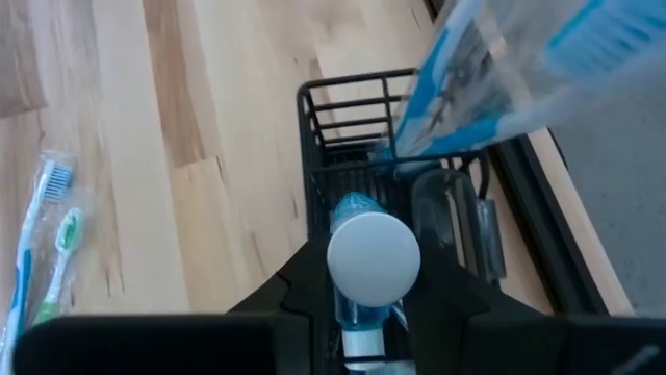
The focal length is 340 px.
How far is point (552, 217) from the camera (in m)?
0.206
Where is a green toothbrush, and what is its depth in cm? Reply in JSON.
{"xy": [70, 230], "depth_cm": 23.6}
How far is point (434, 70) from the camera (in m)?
0.117
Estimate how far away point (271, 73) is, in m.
0.265
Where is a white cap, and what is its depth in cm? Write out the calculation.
Pixel: (373, 256)
Edges: (373, 213), (373, 306)
Apparent span = 306 - 213 = 93 px
Physical span ≈ 2.2 cm
Distance from the camera = focal length * physical span / apparent span = 340 * 2.2 / 93 = 8.0 cm
